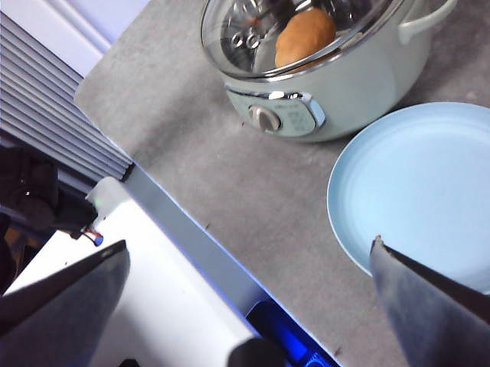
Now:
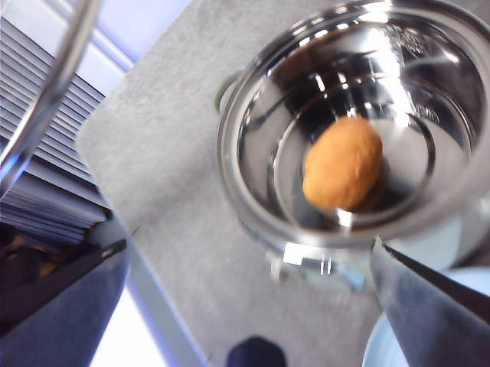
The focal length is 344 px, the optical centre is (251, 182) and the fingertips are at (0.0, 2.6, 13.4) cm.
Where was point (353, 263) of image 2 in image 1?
[313, 93]
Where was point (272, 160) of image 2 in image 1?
[253, 53]
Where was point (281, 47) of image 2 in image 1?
out of view
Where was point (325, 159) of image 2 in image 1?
[291, 34]
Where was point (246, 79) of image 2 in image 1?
out of view
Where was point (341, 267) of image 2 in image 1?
[305, 100]
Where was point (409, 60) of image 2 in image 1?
out of view
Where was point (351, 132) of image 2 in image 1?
[309, 14]
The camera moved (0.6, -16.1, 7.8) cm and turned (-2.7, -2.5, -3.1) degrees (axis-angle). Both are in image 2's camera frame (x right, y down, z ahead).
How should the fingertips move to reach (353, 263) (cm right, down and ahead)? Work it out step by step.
Same point in image 1: (313, 93)
Lens distortion: small
Corrected for the turn = (313, 93) rotated by (2.7, 2.5, 3.1) degrees = (335, 79)
Parallax in y = 79 − 263 = -184 px
Pixels from centre = 79 − 182 = -103 px
Depth = (focal length × move down − pixels from centre × move ahead) ÷ parallax = (344 × (-16.1) − (-103) × 7.8) ÷ (-184) = (-5538.4 − (-803.4)) ÷ (-184) = -4735 ÷ (-184) = 25.7 cm
Right of the camera = (x − centre x) × depth ÷ focal length = (353 − 251) × 25.7 ÷ 344 = 7.6 cm
Down from the camera = (y − centre y) × depth ÷ focal length = (263 − 182) × 25.7 ÷ 344 = 6.1 cm
Offset = (right, down, depth) − fingertips = (7.6, 6.1, 25.7) − (0.0, 2.6, 13.4) = (7.6, 3.5, 12.3) cm
Is that point where the fingertips would close? no
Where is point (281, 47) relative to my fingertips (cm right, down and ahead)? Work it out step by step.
Same point in image 1: out of view, so can't triangulate
Depth ≈ 33.8 cm
Right of the camera = (x − centre x) × depth ÷ focal length = (281 − 251) × 33.8 ÷ 344 = 2.9 cm
Down from the camera = (y − centre y) × depth ÷ focal length = (47 − 182) × 33.8 ÷ 344 = -13.3 cm
Offset = (right, down, depth) − fingertips = (2.9, -13.3, 33.8) − (0.0, 2.6, 13.4) = (2.9, -15.9, 20.4) cm
Is that point where the fingertips would close? no
